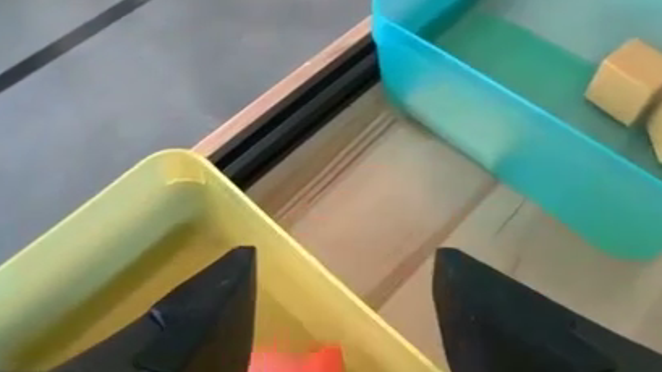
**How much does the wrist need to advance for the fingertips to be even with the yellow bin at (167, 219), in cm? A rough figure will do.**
13 cm in the pointing direction.

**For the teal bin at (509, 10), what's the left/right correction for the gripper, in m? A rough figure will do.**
Close to 0.12 m right.

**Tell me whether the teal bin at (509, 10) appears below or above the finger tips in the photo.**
The teal bin at (509, 10) appears above the finger tips in the photo.

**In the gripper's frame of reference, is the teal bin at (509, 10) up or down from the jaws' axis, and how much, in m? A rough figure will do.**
For the arm to point straight at the teal bin at (509, 10), its up/down shift in the gripper frame is 0.04 m up.

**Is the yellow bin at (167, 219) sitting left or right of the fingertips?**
Easy: left.

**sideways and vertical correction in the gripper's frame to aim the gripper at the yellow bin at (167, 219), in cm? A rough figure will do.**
It's 8 cm left and 5 cm down in the gripper's frame.

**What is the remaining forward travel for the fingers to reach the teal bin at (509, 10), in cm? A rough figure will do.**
27 cm from the fingertips.

